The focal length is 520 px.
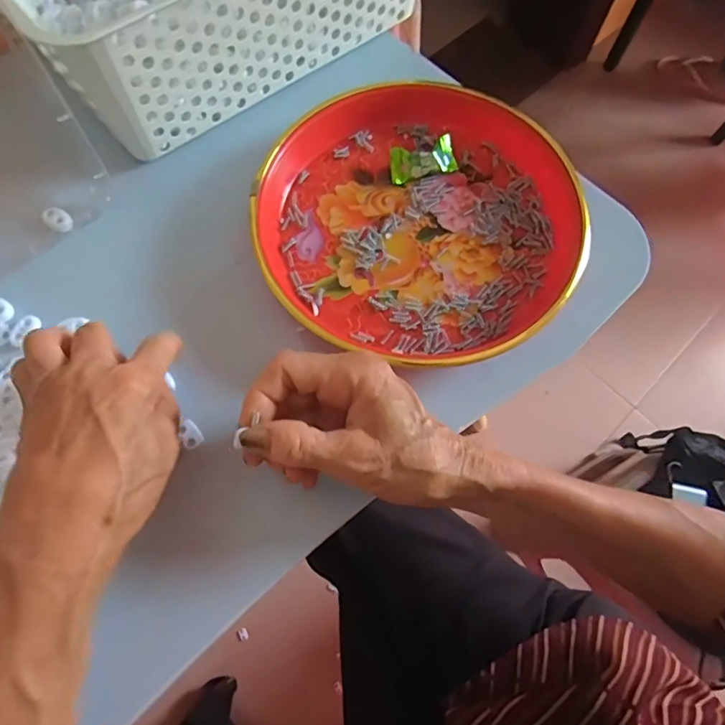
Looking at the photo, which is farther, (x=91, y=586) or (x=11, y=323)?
(x=11, y=323)

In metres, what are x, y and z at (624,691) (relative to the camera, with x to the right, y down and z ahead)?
(0.183, 0.230, 0.362)

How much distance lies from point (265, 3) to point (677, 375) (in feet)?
5.726

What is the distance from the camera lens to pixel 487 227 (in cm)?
36.6

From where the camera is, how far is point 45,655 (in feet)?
0.638

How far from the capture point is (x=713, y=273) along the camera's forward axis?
144.0 centimetres

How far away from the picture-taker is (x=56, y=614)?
0.198 metres

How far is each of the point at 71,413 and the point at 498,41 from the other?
189.0cm

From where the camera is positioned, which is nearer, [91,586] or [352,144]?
[91,586]

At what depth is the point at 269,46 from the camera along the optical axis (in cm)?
37.1

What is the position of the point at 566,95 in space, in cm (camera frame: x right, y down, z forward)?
(59.7, -78.2, 152.1)

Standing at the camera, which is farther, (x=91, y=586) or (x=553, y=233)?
(x=553, y=233)

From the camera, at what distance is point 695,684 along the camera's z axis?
40.0cm

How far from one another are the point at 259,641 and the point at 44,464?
0.829 meters

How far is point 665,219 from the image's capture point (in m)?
1.452

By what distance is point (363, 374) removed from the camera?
26.1 cm

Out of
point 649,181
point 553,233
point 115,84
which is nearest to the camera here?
point 115,84

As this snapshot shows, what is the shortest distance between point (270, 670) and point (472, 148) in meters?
0.896

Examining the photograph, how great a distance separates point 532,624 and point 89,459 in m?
0.360

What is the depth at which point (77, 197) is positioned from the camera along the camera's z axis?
0.370 meters

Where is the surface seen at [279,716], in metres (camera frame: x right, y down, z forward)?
(-0.141, 0.601, 0.882)

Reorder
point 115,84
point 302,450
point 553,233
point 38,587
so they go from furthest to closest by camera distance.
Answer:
1. point 553,233
2. point 115,84
3. point 302,450
4. point 38,587

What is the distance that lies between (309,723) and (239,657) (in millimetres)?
160
